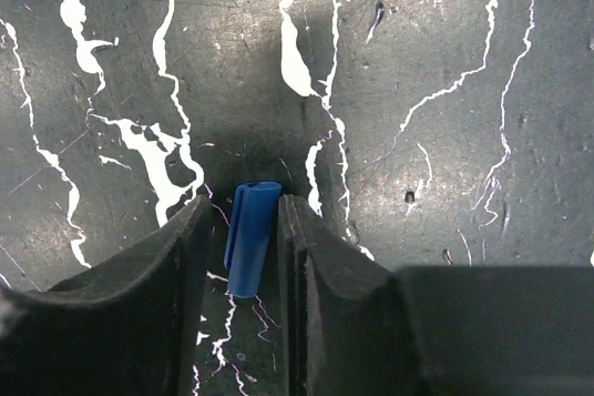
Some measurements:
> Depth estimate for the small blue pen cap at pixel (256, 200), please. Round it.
approx. 14 cm
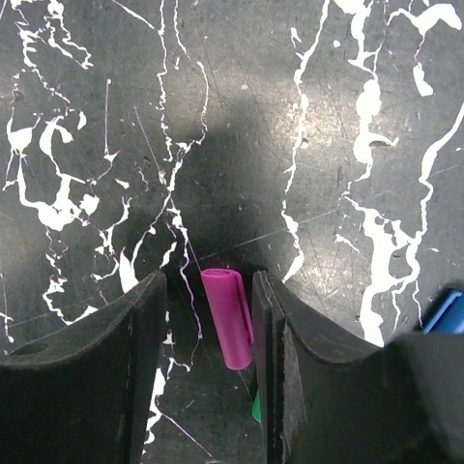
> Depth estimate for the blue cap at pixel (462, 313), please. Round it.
approx. 15 cm
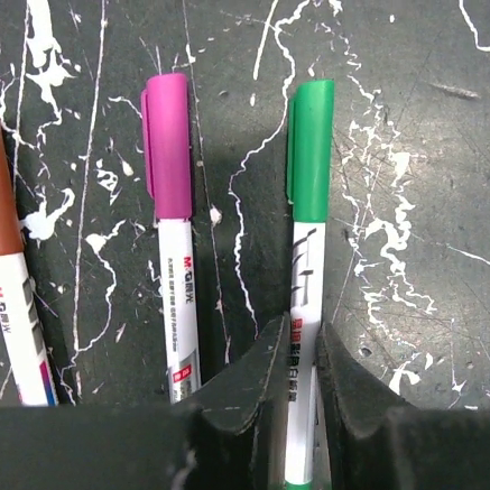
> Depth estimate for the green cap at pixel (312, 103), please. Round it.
approx. 13 cm
